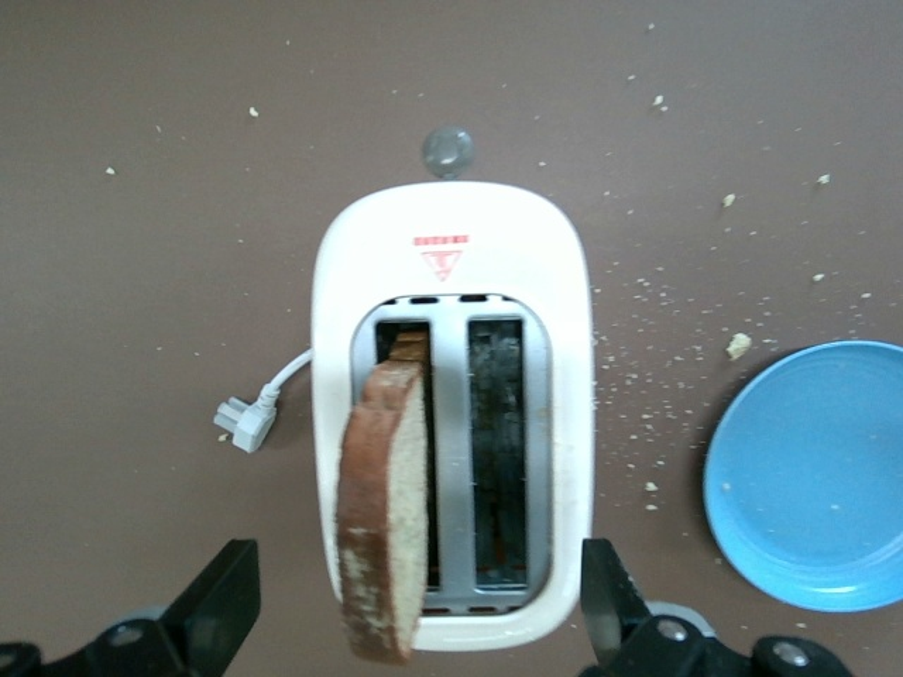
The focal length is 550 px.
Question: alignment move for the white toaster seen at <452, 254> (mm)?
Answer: 8 right, then 94 up

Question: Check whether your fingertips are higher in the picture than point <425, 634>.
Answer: yes

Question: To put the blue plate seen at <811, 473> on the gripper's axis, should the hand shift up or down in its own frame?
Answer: down

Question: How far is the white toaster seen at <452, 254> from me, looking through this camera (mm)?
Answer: 236

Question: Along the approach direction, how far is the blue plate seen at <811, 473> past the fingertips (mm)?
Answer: 234

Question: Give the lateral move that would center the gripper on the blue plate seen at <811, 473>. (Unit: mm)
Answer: 273 right

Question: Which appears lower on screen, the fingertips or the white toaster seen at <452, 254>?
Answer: the fingertips

